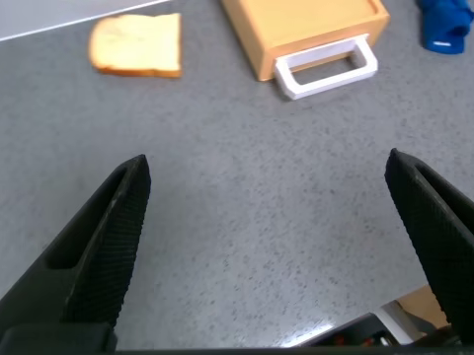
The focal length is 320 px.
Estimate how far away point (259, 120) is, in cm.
46.9
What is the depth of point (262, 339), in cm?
37.5
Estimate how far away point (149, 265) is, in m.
0.393
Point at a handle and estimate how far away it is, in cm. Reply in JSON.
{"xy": [353, 44], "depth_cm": 47.3}
